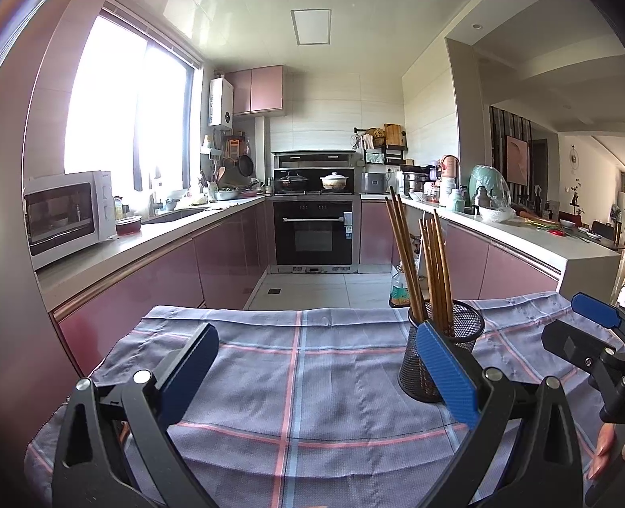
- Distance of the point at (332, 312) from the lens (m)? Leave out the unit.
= 0.42
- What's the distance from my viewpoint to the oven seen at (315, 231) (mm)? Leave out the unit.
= 2390
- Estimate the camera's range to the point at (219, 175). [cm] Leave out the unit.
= 213
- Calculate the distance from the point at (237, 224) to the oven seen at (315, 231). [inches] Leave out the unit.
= 38
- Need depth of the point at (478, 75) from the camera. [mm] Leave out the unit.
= 1243
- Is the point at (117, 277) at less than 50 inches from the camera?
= yep
